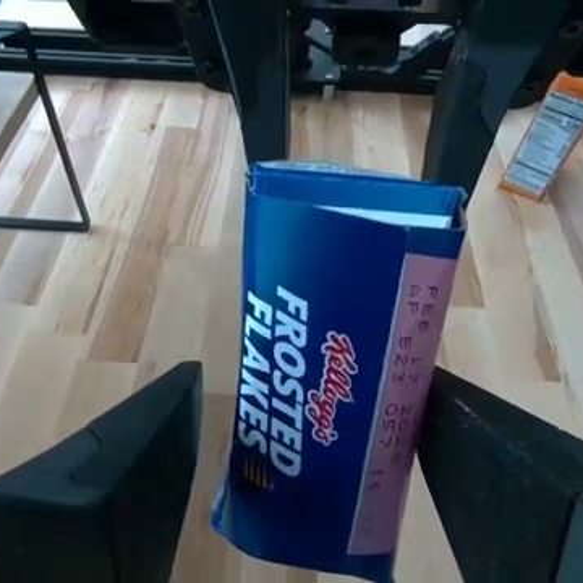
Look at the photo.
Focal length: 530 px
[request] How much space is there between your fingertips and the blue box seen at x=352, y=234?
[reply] 4.0 centimetres
